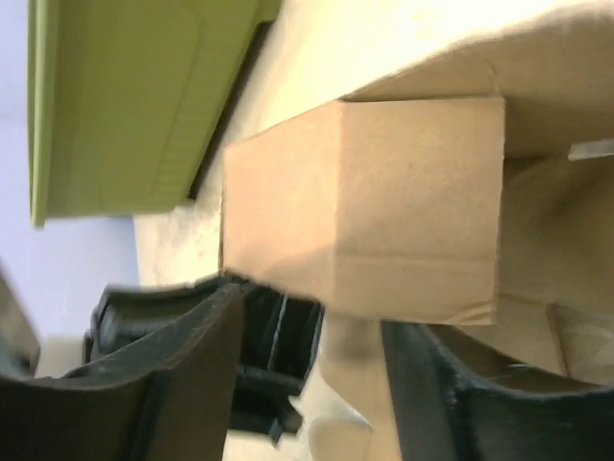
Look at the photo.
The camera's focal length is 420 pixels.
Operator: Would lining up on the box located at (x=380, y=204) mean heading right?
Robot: Yes
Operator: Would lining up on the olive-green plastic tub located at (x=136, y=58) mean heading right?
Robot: No
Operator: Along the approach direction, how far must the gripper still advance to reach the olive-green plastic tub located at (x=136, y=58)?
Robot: 9.1 in
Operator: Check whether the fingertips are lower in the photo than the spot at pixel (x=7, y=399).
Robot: No
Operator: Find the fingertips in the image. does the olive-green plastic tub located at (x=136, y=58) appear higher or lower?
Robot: Higher
